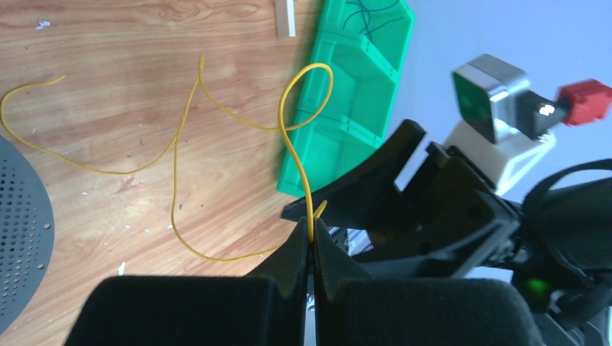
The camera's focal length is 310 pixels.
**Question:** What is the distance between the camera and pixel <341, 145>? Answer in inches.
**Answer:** ~23 inches

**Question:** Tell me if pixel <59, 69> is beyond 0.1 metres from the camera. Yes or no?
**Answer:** Yes

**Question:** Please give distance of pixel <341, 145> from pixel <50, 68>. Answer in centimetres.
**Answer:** ~43 centimetres

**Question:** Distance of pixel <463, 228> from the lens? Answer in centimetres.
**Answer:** ~16 centimetres

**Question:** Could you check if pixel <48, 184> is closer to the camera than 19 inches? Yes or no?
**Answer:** Yes

